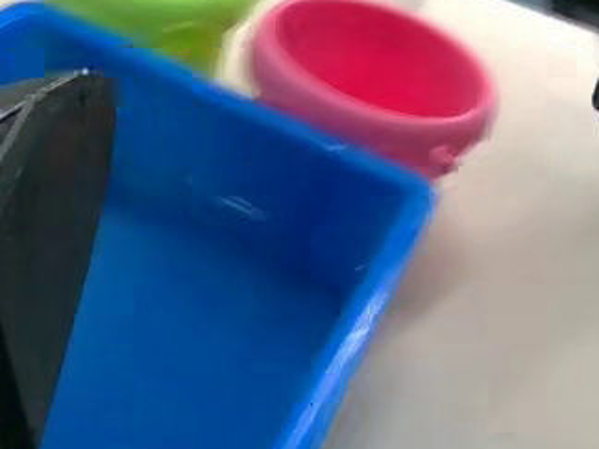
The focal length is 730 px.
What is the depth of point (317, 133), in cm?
27.1
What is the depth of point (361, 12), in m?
0.365
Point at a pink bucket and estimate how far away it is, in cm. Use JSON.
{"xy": [366, 61], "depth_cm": 37.2}
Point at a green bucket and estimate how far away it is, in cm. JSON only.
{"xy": [176, 2], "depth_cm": 30.0}
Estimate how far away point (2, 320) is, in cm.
6.1
